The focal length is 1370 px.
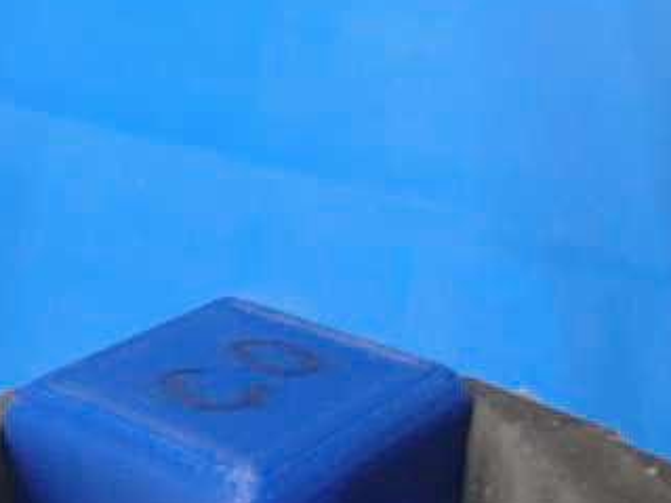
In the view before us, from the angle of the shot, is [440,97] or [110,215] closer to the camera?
[110,215]

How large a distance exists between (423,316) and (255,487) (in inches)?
16.00

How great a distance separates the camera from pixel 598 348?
21.14 inches

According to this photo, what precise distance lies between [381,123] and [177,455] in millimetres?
463

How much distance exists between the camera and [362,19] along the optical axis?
2.015 feet

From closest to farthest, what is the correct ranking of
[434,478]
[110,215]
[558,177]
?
1. [434,478]
2. [110,215]
3. [558,177]

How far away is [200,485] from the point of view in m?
0.121

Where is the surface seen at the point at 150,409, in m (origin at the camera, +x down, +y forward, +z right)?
(0.015, 0.132, -0.018)

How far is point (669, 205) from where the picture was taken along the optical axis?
59.3cm

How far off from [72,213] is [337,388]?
1.256 feet

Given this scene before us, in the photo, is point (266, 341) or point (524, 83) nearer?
point (266, 341)

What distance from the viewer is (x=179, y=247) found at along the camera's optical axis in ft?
1.678

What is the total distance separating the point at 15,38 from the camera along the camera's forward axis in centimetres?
55.3

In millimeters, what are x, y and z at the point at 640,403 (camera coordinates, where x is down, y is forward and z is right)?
(58, 526, 116)

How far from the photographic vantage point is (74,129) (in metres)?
0.532

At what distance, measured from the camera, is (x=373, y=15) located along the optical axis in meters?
0.618

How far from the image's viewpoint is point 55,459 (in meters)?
0.133

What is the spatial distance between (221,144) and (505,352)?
5.46 inches

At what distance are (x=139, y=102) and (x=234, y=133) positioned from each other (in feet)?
0.131

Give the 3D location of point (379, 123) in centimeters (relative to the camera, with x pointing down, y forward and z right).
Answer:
(-5.3, 57.9, 1.8)

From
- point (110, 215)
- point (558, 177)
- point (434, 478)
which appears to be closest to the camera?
point (434, 478)

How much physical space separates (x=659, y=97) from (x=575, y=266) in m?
0.114

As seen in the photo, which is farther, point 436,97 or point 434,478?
point 436,97
